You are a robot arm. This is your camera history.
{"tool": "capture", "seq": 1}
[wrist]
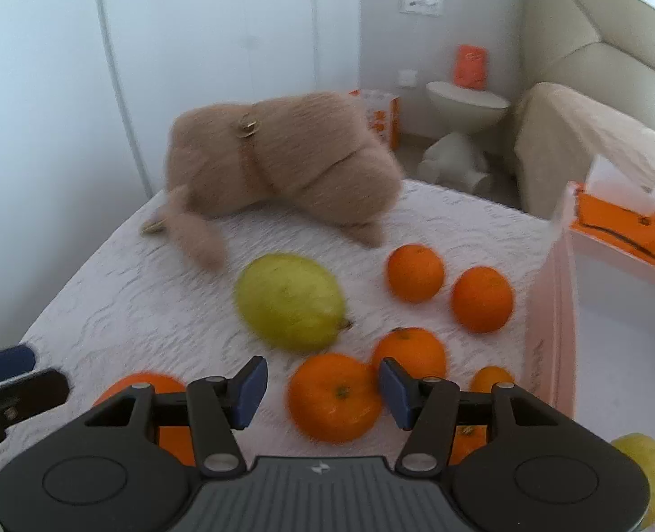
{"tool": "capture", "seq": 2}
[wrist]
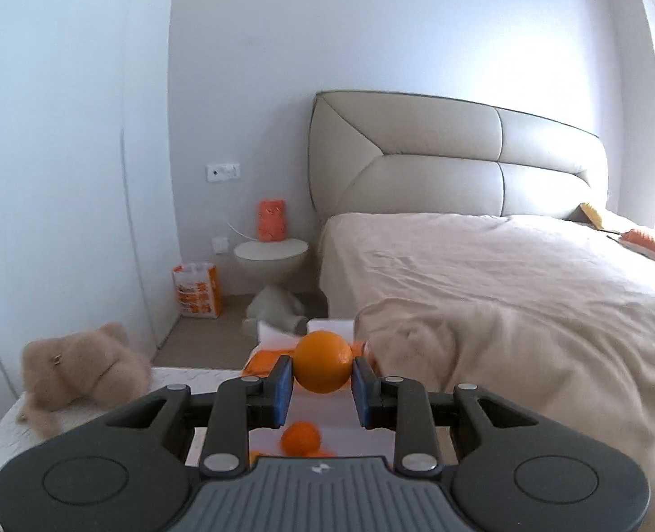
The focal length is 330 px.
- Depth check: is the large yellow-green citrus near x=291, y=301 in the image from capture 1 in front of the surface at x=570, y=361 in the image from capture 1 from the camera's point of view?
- Nope.
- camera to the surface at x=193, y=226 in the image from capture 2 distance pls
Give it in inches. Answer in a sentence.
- The surface at x=193, y=226 in the image from capture 2 sits 64.2 inches from the camera.
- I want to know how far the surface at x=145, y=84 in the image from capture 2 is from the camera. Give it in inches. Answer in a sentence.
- The z-distance from the camera to the surface at x=145, y=84 in the image from capture 2 is 44.6 inches.
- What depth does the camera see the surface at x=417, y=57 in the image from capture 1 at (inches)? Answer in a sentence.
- From where the picture was taken, the surface at x=417, y=57 in the image from capture 1 is about 48.7 inches away.
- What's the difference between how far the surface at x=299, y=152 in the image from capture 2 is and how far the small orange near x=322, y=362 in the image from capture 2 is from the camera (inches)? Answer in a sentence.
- The camera's distance to the surface at x=299, y=152 in the image from capture 2 is greater than its distance to the small orange near x=322, y=362 in the image from capture 2 by 55.1 inches.
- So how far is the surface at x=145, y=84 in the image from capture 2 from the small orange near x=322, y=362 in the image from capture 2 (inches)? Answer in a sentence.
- As the crow flies, the surface at x=145, y=84 in the image from capture 2 to the small orange near x=322, y=362 in the image from capture 2 is 59.8 inches.
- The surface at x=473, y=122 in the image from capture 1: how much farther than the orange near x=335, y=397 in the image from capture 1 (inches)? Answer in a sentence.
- The distance from the camera to the surface at x=473, y=122 in the image from capture 1 minus the distance to the orange near x=335, y=397 in the image from capture 1 comes out to 37.0 inches.
